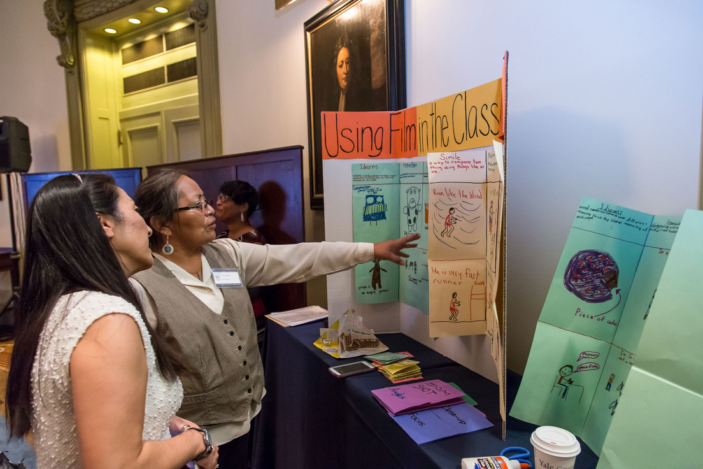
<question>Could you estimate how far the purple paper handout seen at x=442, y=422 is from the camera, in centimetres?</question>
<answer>116.5 cm</answer>
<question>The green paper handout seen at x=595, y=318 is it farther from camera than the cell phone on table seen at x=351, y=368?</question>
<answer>No</answer>
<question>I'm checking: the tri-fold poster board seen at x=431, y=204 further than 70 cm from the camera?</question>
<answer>Yes</answer>
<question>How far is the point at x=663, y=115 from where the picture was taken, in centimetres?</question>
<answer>104.2 cm</answer>
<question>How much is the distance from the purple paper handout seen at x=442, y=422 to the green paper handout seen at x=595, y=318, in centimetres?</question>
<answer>40.7 cm</answer>
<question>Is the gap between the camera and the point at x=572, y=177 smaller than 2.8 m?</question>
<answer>Yes</answer>
